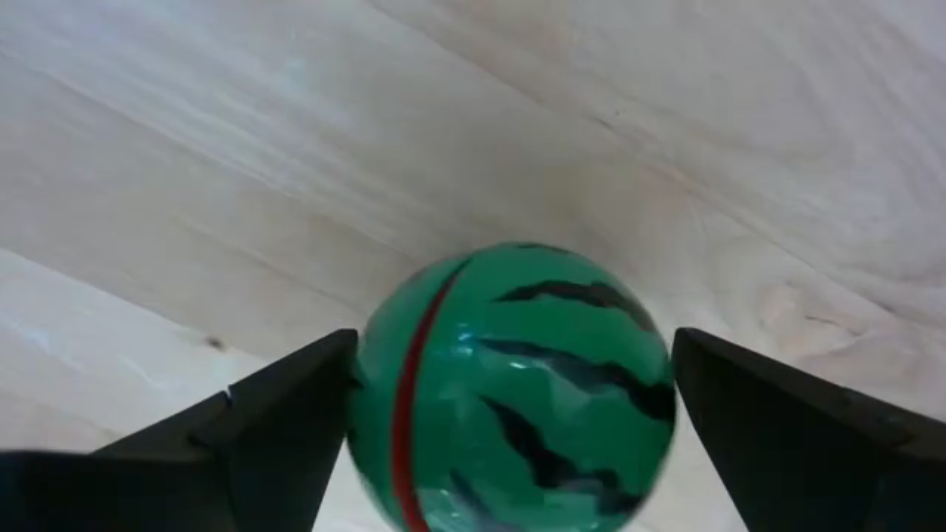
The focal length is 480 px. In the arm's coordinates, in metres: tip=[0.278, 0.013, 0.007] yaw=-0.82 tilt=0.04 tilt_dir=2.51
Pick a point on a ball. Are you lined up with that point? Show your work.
Ball: pixel (513, 401)
Going straight down, the gripper lands at: (521, 354)
Gap right in the image ≈ -0.002 m
Gap up in the image ≈ 0.009 m (measured parallel to the ground, though from here the point appears below the landing spot)
Image right, in the arm's axes = (cos(yaw), sin(yaw)) = (cos(-0.82), sin(-0.82)) = (0.682, -0.731)
Image up, in the arm's axes = (-sin(yaw), cos(yaw)) = (0.731, 0.682)
Move = gap right * image right + gap up * image up = -0.002 * (0.682, -0.731) + 0.009 * (0.731, 0.682) = (0.005, 0.008) m
New position = tip + move = (0.278, 0.013) + (0.005, 0.008) = (0.283, 0.021) m
Distance to move = sqrt(0.005^2 + 0.008^2) = 0.009 m
Lined up (within 0.02 m)? 0.009 < 0.02, so yes
